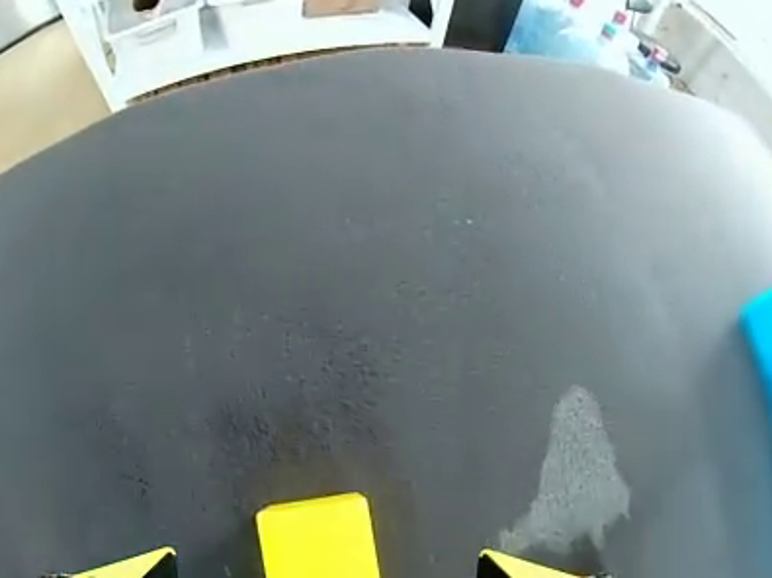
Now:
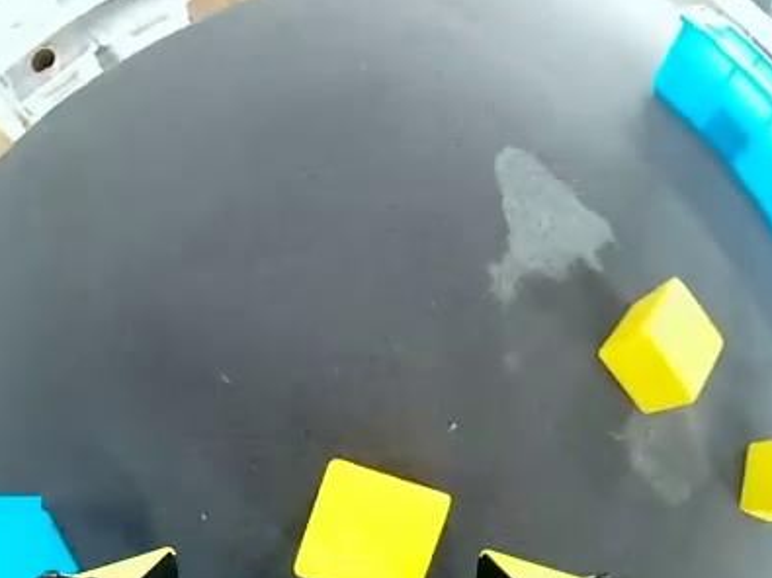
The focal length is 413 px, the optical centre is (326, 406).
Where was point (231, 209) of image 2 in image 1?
[274, 386]
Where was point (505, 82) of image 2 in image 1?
[606, 291]
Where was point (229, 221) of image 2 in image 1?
[269, 401]
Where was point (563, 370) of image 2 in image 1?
out of view
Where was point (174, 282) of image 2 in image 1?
[197, 450]
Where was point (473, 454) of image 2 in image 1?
out of view
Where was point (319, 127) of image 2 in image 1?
[397, 304]
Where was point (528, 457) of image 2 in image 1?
out of view
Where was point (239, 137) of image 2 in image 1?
[307, 281]
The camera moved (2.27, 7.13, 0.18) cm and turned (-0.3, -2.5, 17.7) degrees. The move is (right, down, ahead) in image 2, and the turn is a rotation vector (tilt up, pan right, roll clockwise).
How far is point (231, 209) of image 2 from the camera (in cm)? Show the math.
Same point in image 1: (274, 386)
Lens distortion: too large to triangulate
Depth by eye ≈ 14.0 cm
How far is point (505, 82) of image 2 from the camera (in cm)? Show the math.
Same point in image 1: (606, 291)
Lens distortion: too large to triangulate
Depth by eye ≈ 14.4 cm
